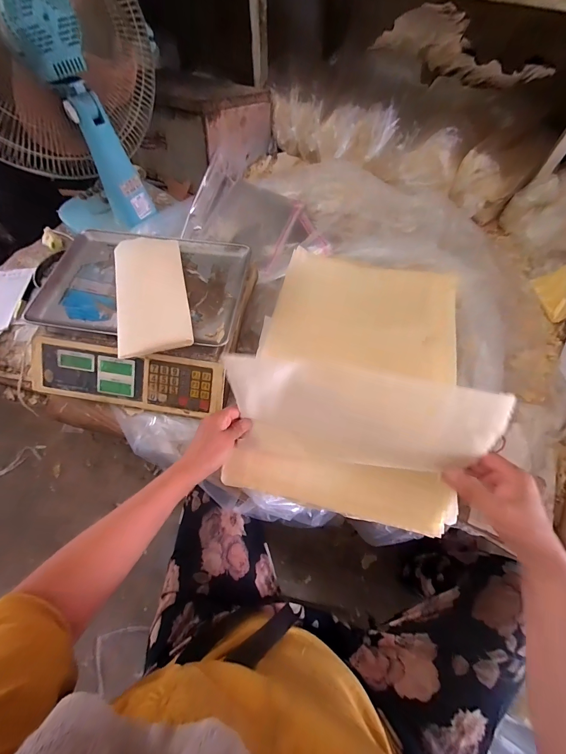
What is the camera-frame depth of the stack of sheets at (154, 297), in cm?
52.3
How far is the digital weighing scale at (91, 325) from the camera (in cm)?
57.8
